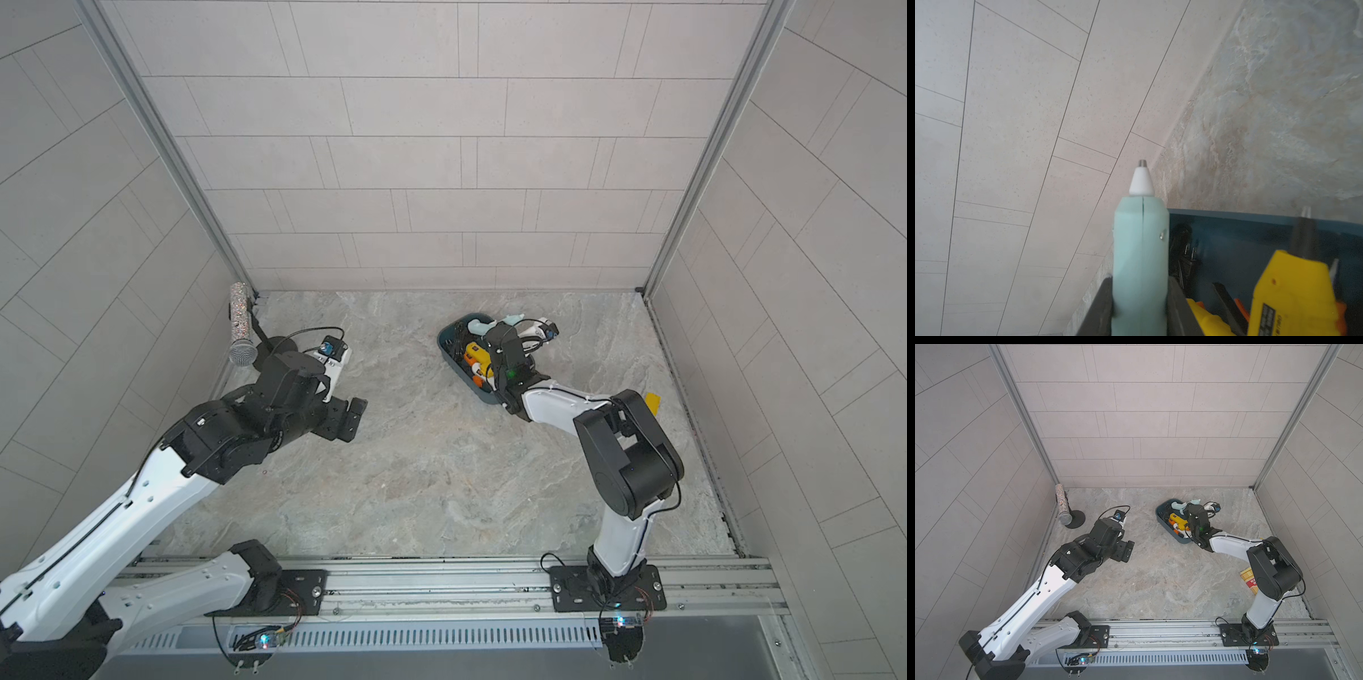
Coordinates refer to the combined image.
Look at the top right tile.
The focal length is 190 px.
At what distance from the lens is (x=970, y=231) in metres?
0.376

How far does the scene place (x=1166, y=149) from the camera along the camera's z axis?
388 mm

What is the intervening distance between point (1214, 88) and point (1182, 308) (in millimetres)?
316

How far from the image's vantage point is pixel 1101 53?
0.297 metres

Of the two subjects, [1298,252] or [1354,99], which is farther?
[1354,99]

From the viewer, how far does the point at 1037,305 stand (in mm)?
543

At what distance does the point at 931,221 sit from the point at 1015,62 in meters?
0.319

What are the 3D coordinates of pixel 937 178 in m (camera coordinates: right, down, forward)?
(-0.334, 0.015, 0.309)

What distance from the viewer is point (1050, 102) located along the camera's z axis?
1.016 ft

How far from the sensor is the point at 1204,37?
12.97 inches

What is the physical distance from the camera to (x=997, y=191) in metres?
0.354

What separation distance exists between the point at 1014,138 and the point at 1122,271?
331 mm

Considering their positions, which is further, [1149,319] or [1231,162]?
[1231,162]

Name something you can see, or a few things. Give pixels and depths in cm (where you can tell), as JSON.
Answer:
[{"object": "yellow glue gun", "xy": [1291, 290], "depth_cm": 9.0}, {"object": "mint-green hot melt glue gun", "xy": [1141, 238], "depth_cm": 7.2}, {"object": "dark teal storage box", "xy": [1240, 233]}]

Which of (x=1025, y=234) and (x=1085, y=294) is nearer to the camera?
(x=1025, y=234)

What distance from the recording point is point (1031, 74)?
11.12 inches

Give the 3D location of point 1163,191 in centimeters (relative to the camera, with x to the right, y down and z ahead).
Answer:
(4.7, 4.3, 35.8)

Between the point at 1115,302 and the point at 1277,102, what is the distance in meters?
0.250
